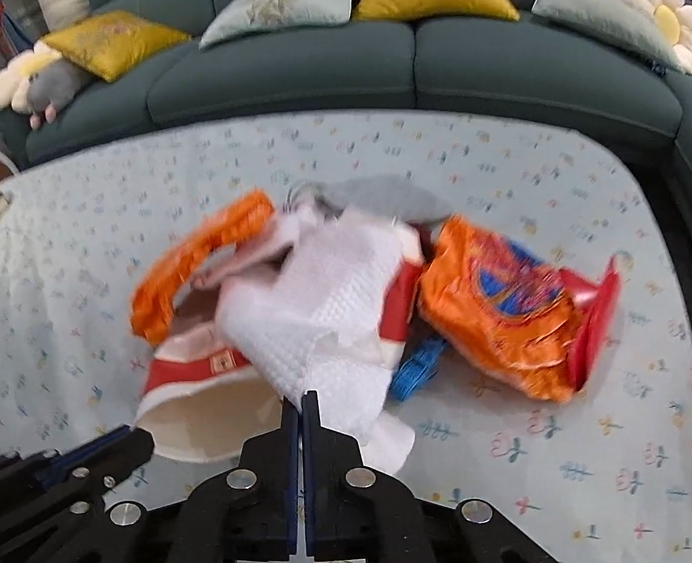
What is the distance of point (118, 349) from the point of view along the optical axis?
0.864ft

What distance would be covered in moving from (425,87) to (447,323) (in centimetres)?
68.4

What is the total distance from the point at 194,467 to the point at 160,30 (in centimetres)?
145.5

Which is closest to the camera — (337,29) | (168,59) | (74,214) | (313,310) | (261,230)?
(313,310)

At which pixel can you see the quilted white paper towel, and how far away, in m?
(329, 295), 0.180 m

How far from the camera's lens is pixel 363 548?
2.52 inches

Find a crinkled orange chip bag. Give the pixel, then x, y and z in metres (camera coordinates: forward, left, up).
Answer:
(497, 307), at (0.219, -0.095, -0.014)

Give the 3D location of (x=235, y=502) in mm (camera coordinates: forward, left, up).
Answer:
(67, 23, -47)

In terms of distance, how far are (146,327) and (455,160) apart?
311 mm

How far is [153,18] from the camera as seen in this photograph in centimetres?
105.8

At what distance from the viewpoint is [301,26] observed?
78.4 cm

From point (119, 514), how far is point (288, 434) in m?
0.05

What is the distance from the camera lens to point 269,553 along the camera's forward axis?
62 millimetres

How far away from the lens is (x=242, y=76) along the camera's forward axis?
2.503 feet

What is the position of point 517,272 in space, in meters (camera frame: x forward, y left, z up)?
(0.229, -0.115, 0.008)

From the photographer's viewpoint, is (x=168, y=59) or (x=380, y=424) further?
(x=168, y=59)

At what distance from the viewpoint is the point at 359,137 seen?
1.277ft

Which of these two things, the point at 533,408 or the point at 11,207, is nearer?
the point at 533,408

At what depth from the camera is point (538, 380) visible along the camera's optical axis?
19.0cm
